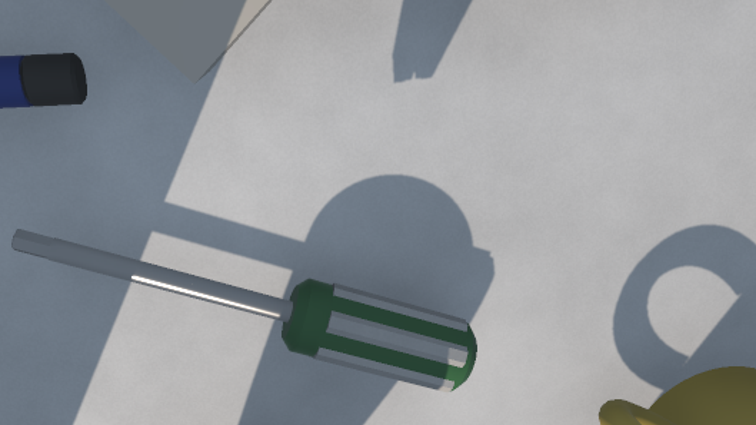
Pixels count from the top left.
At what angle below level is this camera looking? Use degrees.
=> roughly 73 deg
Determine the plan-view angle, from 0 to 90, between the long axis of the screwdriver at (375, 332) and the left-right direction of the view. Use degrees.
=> roughly 20 deg
